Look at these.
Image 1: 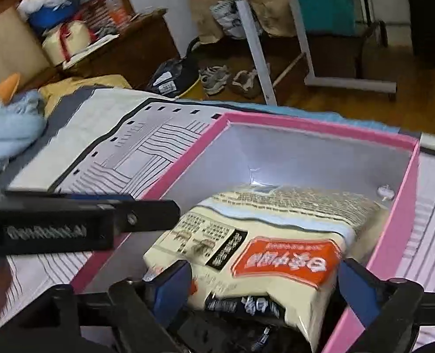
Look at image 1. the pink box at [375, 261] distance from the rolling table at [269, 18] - 1456 millimeters.
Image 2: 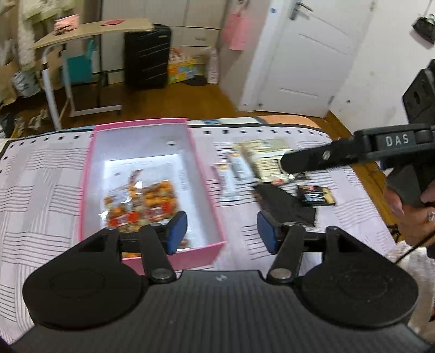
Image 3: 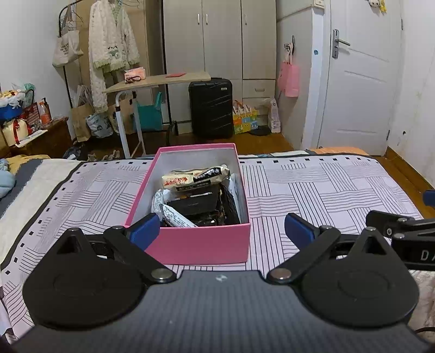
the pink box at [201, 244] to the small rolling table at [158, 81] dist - 910 millimeters.
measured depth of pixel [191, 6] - 1330 millimeters.
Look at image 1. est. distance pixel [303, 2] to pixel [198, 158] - 1172 millimeters.
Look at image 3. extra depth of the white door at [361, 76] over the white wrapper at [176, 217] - 839 millimeters.
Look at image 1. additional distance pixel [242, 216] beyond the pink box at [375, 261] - 60 millimeters.
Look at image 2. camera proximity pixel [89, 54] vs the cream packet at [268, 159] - The cream packet at [268, 159].
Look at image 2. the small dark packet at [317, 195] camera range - 462 millimeters.
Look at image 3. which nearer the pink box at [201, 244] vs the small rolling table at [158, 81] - The pink box.
